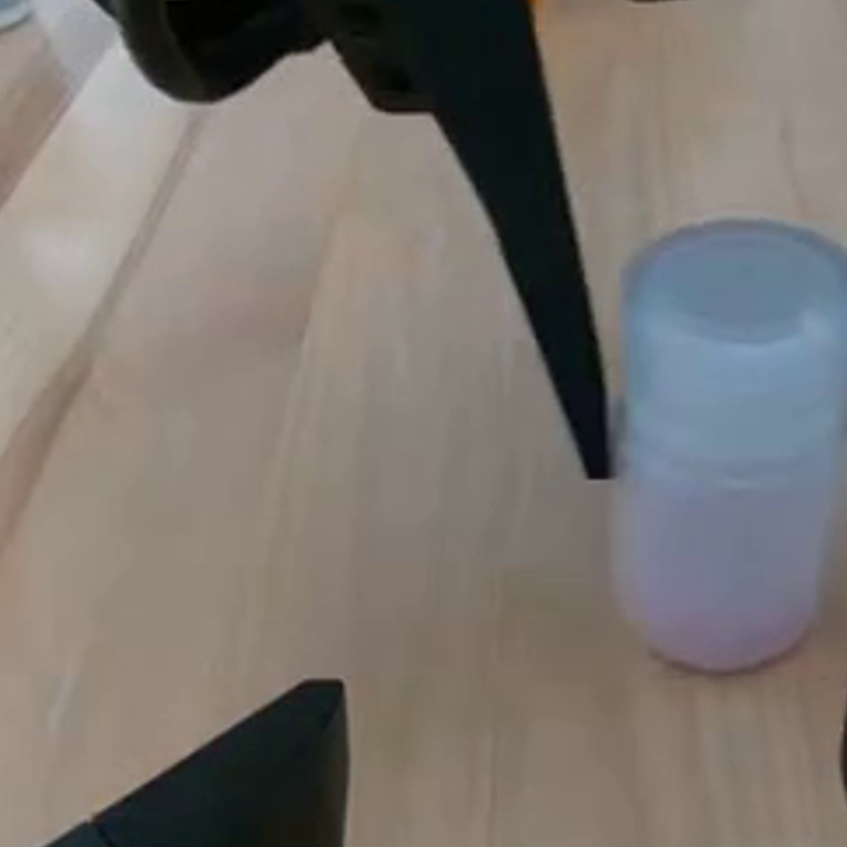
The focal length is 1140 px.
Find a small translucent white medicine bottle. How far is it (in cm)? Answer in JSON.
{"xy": [729, 449], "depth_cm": 14.7}
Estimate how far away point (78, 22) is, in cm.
39.3
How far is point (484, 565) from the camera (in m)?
0.198
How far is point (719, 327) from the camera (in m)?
0.142
